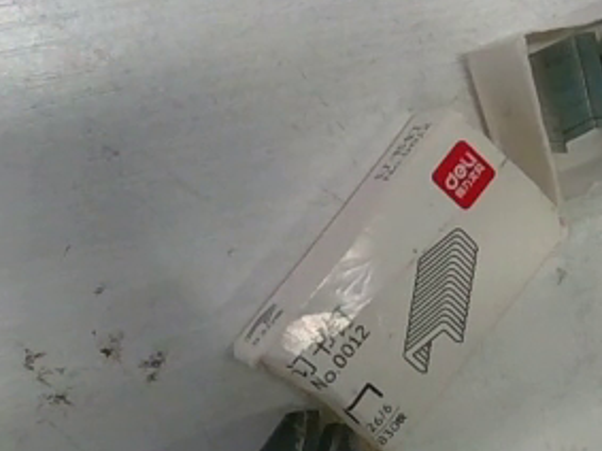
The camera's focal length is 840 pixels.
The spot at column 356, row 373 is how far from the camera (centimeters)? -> 13.3 centimeters
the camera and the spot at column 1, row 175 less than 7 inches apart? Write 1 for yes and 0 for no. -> 1
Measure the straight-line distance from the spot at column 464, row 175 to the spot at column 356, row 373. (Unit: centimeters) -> 3.6 centimeters
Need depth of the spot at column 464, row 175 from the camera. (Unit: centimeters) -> 13.6 centimeters
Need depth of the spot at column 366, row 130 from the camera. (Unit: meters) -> 0.147 meters
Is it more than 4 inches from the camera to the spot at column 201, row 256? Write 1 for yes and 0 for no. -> 1
